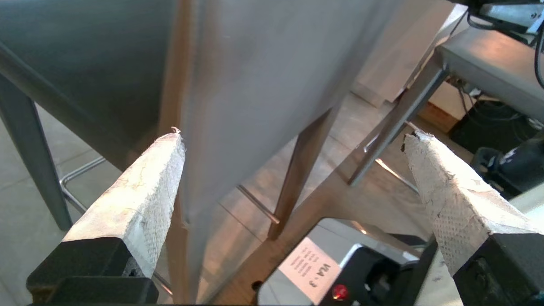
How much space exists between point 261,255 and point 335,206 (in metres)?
0.36

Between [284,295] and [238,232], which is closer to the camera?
[284,295]

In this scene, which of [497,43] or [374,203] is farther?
[374,203]

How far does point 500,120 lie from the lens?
4.301ft

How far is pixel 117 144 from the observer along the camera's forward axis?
0.30 m

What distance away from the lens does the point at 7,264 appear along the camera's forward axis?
68.5 cm

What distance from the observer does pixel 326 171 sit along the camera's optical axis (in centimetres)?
119.6

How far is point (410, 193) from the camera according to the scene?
1.23m

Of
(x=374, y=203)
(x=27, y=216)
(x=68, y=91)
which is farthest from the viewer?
(x=374, y=203)

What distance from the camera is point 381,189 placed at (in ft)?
3.94

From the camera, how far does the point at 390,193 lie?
1196 mm

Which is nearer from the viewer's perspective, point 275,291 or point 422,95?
point 275,291

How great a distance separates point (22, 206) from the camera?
2.609ft

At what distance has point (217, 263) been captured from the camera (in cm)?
82.2

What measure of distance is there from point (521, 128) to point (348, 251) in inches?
46.68

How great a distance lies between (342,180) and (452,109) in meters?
0.74

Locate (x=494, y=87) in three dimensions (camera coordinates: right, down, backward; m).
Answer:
(0.538, -0.159, -0.701)

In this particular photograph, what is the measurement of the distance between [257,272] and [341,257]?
301 millimetres

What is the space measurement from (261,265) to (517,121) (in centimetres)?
128.8

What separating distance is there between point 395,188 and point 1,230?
131.3cm

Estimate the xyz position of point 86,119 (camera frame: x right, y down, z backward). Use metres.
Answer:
(-0.198, -0.036, -0.308)

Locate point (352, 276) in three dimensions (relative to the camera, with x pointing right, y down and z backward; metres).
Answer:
(0.170, 0.262, -0.613)

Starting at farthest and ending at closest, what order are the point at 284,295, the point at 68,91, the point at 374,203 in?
the point at 374,203 → the point at 284,295 → the point at 68,91
